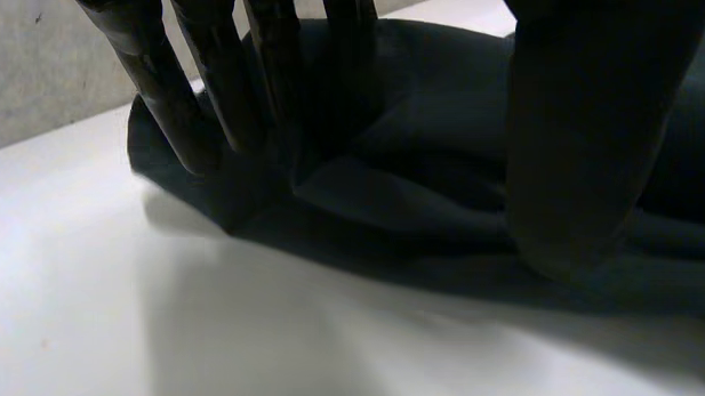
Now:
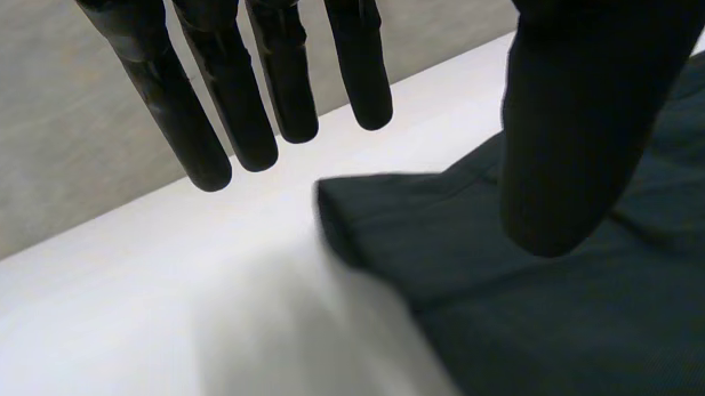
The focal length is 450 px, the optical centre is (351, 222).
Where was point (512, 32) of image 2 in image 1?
[418, 4]
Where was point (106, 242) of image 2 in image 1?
out of view
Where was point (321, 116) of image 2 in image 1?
hidden
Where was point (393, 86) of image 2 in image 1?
hidden
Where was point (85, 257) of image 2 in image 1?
out of view
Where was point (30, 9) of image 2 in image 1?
out of view
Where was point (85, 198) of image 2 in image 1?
out of view
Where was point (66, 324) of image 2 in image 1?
out of view
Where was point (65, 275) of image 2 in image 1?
out of view
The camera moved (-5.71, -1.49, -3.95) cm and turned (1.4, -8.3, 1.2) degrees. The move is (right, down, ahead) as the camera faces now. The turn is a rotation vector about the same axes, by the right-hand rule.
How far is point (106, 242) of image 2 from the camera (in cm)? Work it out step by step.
Same point in image 1: out of view, so can't triangulate
Depth by eye ≈ 43.9 cm
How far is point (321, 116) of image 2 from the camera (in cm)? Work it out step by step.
Same point in image 1: hidden, so can't triangulate
Depth by eye ≈ 57.0 cm
